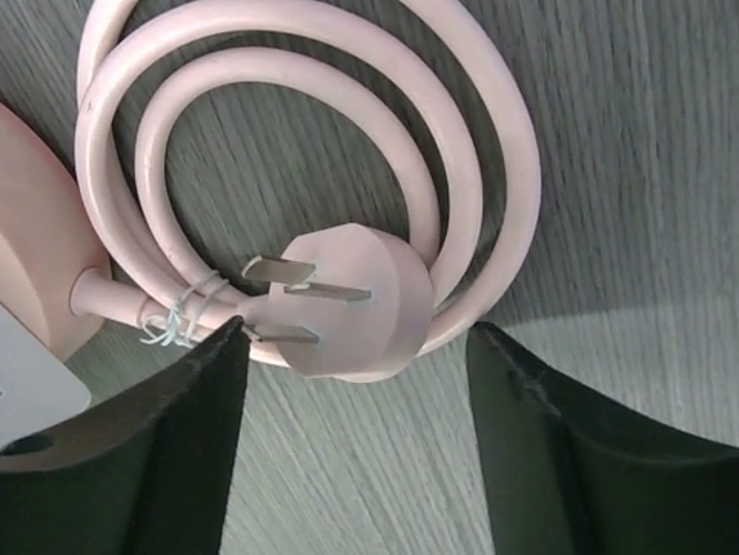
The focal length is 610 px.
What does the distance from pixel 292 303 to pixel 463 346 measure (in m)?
0.049

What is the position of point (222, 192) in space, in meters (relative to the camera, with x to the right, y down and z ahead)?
(-0.038, -0.022, 0.154)

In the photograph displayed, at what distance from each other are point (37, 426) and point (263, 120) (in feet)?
0.318

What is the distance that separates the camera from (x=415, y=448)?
18.7 cm

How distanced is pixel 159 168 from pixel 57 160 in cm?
3.1

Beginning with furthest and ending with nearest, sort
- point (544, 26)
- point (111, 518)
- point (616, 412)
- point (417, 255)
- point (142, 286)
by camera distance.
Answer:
point (142, 286), point (417, 255), point (544, 26), point (616, 412), point (111, 518)

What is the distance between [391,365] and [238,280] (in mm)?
59

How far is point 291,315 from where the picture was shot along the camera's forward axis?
0.458 feet

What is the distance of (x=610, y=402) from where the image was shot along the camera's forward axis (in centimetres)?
9.7

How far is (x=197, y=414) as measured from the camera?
0.103 meters

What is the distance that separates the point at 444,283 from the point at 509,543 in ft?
0.180

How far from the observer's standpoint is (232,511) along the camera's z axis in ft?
0.768

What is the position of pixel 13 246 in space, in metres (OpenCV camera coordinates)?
(-0.086, -0.007, 0.146)

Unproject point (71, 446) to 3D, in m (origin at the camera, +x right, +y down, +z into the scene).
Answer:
(-0.038, 0.022, 0.078)

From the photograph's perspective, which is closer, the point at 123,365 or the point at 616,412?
the point at 616,412

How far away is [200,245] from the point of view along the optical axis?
165 mm

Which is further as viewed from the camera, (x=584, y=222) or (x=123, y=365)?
(x=123, y=365)

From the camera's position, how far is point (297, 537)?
0.232 meters

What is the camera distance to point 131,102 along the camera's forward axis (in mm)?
146

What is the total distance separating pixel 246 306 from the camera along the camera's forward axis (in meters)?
0.160

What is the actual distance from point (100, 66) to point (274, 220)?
0.053 meters

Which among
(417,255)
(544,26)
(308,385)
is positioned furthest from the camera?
(308,385)
